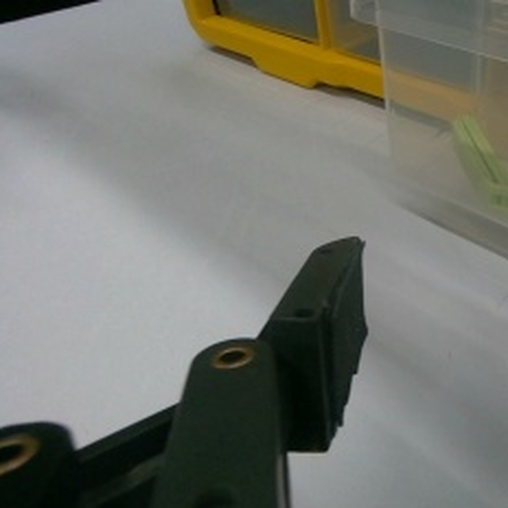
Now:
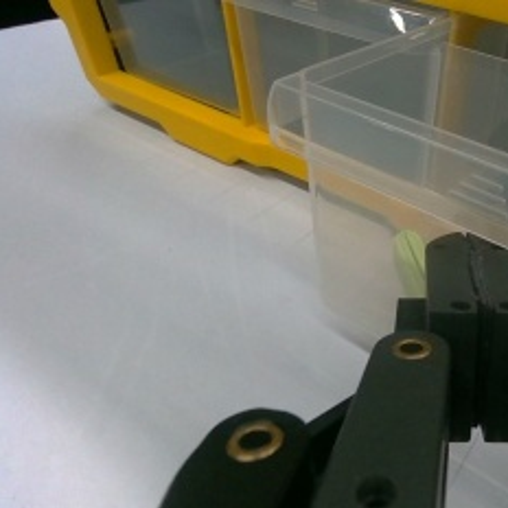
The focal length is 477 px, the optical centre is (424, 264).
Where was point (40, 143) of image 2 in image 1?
[156, 76]
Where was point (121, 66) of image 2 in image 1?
[218, 11]
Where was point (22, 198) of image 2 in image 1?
[147, 114]
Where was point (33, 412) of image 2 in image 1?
[170, 251]
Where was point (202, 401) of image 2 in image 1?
[295, 248]
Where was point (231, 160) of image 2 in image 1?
[311, 84]
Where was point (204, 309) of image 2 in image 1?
[294, 189]
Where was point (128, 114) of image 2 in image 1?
[223, 54]
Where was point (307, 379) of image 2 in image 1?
[379, 236]
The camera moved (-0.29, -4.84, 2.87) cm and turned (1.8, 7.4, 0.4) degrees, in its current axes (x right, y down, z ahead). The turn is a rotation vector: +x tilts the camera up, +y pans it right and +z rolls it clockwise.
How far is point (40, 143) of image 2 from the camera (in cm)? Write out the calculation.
Same point in image 1: (156, 76)
Lens distortion: small
Corrected for the turn = (156, 76) rotated by (-1.8, -7.4, -0.4) degrees = (71, 80)
Parallax in y = 80 - 143 = -63 px
Pixels from centre = 80 - 264 = -184 px
Depth = (focal length * move down - pixels from centre * move ahead) / parallax = (477 * (-4.84) - (-184) * 2.87) / (-63) = (-2308.68 - (-528.08)) / (-63) = -1780.6 / (-63) = 28.3 cm
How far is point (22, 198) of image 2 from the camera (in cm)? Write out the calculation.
Same point in image 1: (147, 114)
Lens distortion: small
Corrected for the turn = (147, 114) rotated by (-1.8, -7.4, -0.4) degrees = (60, 120)
Parallax in y = 120 - 198 = -78 px
Pixels from centre = 120 - 264 = -144 px
Depth = (focal length * move down - pixels from centre * move ahead) / parallax = (477 * (-4.84) - (-144) * 2.87) / (-78) = (-2308.68 - (-413.28)) / (-78) = -1895.4 / (-78) = 24.3 cm
